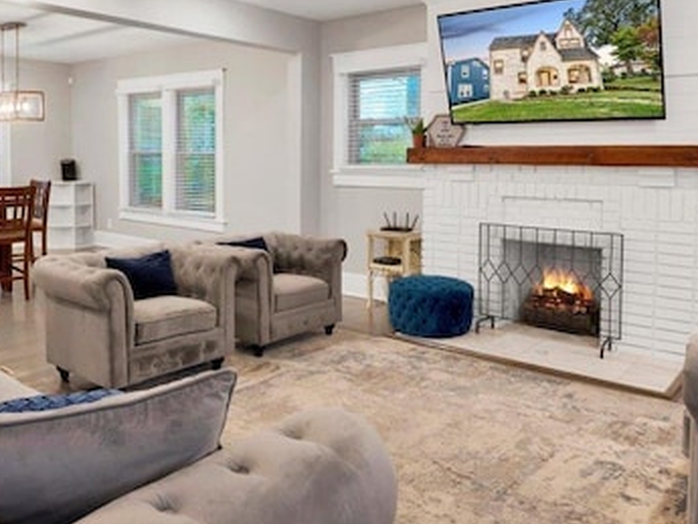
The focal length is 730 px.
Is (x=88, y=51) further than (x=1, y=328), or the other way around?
(x=88, y=51)

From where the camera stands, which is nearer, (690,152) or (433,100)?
(690,152)

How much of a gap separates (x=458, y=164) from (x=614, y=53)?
1398 millimetres

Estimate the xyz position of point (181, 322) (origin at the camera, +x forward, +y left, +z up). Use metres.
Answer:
(4.15, 0.97, -0.35)

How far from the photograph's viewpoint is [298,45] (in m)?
6.80

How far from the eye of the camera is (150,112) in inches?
365

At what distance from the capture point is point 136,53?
30.0 feet

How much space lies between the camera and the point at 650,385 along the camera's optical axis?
439 centimetres

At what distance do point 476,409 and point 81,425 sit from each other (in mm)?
2987

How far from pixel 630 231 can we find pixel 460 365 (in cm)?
156

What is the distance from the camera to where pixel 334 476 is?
1.25 metres

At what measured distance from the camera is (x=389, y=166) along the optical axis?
22.1ft

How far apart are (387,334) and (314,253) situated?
0.82 m

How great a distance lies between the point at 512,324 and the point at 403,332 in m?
0.95

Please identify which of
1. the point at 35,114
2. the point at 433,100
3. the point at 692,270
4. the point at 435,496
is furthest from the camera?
the point at 35,114

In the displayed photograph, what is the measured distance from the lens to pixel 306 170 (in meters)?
7.02

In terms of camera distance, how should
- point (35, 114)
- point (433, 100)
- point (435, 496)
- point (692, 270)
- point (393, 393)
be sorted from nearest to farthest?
point (435, 496) < point (393, 393) < point (692, 270) < point (433, 100) < point (35, 114)

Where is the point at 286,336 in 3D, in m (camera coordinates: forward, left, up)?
(4.99, 0.43, -0.51)

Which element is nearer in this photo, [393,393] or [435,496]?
[435,496]

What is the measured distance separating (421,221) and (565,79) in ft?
5.71

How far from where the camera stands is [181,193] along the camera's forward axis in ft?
29.1

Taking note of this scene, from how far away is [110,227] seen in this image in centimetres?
986

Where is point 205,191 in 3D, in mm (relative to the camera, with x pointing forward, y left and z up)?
(8583, 1711, 840)
